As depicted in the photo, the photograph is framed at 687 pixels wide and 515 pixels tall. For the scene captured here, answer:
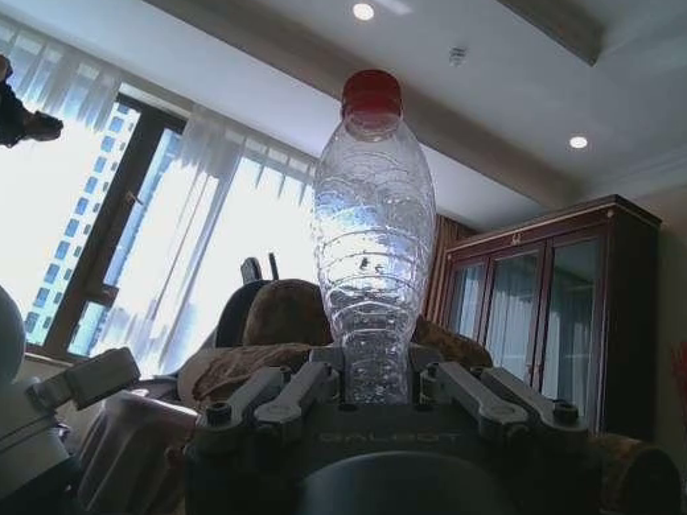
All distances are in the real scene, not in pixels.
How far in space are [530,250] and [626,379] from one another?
3.338 ft

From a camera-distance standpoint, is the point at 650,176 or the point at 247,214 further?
the point at 247,214

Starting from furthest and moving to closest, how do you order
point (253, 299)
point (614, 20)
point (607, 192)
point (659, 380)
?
point (607, 192), point (659, 380), point (614, 20), point (253, 299)

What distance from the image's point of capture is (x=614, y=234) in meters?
2.88

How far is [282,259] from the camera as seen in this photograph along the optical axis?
12.505ft

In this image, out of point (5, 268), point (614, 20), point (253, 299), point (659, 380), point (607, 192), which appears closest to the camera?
point (253, 299)

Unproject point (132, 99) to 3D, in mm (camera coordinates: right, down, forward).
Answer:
(-1525, -1143, 3695)

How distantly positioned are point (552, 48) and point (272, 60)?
1516mm

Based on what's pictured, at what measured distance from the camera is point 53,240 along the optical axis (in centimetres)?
328.7

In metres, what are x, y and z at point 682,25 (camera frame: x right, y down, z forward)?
(1.538, -1.053, 2.277)

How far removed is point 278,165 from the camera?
3940 mm

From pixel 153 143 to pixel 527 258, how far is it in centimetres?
274.0

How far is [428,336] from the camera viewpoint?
1874 mm

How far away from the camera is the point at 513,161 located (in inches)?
142.13

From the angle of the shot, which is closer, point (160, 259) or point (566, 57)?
point (566, 57)

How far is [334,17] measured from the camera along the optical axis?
2764 millimetres

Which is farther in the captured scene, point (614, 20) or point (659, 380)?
point (659, 380)

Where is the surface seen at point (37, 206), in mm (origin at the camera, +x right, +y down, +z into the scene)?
(-1949, -324, 3273)

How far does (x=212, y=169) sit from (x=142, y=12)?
3.939ft

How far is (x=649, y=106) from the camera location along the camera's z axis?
9.218 ft

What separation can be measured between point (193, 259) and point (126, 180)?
0.74 metres

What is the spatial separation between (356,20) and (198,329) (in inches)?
85.47

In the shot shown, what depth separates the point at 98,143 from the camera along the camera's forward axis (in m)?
3.48
